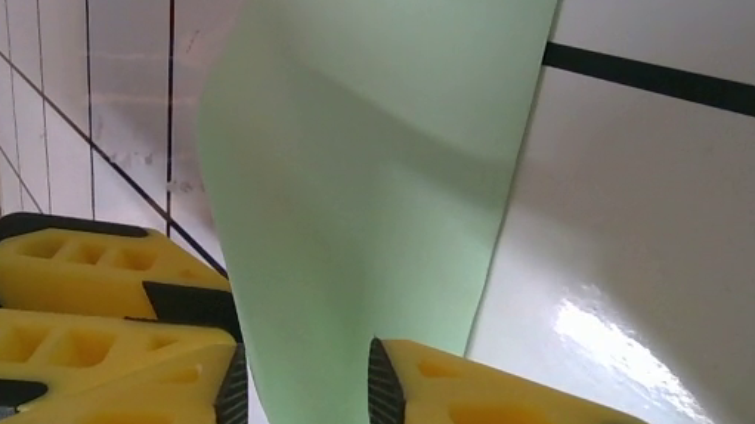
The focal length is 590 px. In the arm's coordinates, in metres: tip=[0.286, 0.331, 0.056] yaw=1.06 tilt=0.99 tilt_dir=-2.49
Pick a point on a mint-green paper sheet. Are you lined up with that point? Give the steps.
Mint-green paper sheet: pixel (367, 98)
Going straight down, the gripper lands at: (482, 307)
Gap right in the image ≈ -0.031 m
Gap up in the image ≈ 0.041 m
Image right, in the arm's axes = (cos(yaw), sin(yaw)) = (cos(1.06), sin(1.06)) = (0.489, 0.872)
Image up, in the arm's axes = (-sin(yaw), cos(yaw)) = (-0.872, 0.489)
Move = gap right · image right + gap up · image up = -0.031 · (0.489, 0.872) + 0.041 · (-0.872, 0.489) = (-0.051, -0.007) m
New position = tip + move = (0.286, 0.331) + (-0.051, -0.007) = (0.235, 0.324) m
Distance to move = √((-0.051)² + (-0.007)²) = 0.051 m
Lined up (within 0.02 m)? 0.051 ≥ 0.02, so no
